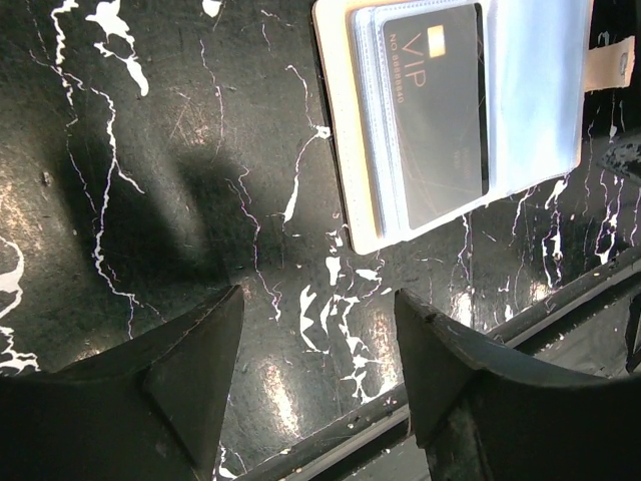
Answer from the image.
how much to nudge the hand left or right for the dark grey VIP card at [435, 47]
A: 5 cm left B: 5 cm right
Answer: B
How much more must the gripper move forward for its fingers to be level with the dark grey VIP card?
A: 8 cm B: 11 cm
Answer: A
